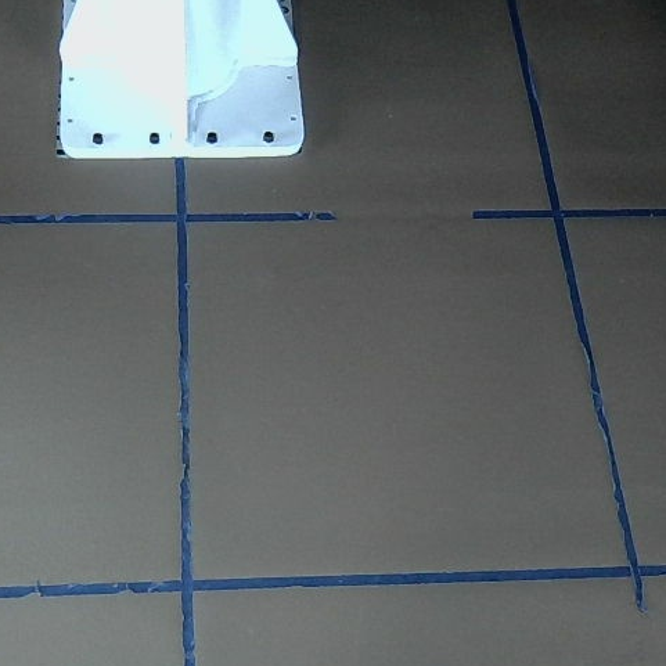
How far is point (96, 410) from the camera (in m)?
0.901
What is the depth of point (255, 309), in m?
0.955
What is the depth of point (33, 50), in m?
1.081
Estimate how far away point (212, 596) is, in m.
0.832
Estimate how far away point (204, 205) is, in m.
1.006
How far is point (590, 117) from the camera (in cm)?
107.4
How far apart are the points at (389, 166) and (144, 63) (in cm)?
28.5
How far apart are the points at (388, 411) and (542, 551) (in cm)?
19.2
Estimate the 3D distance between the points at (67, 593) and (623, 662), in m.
0.482
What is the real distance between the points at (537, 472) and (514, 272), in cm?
23.0
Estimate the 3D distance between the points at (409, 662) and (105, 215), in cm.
54.7
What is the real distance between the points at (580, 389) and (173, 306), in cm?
40.8
